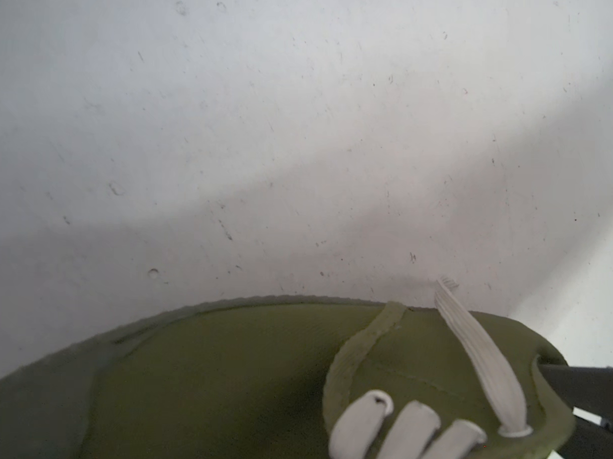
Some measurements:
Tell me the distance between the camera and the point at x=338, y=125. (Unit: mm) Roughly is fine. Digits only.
172
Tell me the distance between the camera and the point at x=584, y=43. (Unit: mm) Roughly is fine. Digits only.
274
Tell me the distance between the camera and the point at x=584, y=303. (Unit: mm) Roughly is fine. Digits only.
255
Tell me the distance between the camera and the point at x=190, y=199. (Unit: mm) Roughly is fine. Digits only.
142
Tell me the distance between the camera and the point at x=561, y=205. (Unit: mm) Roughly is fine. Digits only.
246
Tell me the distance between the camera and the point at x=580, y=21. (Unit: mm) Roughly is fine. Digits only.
273
